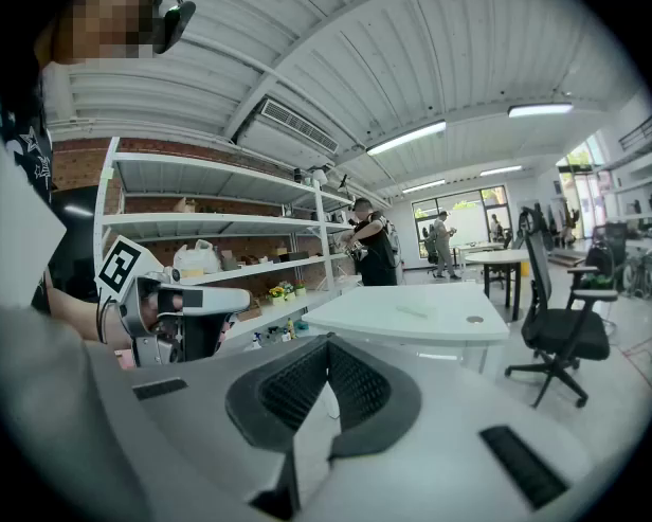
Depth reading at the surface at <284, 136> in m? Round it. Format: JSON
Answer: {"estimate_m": 1.7}
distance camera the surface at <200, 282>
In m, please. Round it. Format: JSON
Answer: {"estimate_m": 0.9}
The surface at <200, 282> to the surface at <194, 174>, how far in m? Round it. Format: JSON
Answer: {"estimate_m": 0.9}
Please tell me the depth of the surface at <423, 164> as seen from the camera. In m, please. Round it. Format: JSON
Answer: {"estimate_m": 3.2}
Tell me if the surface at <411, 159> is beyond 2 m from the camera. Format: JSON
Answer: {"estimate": true}
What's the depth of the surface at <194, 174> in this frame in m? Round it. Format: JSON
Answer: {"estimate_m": 1.0}
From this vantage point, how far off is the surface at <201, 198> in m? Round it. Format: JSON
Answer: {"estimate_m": 1.4}
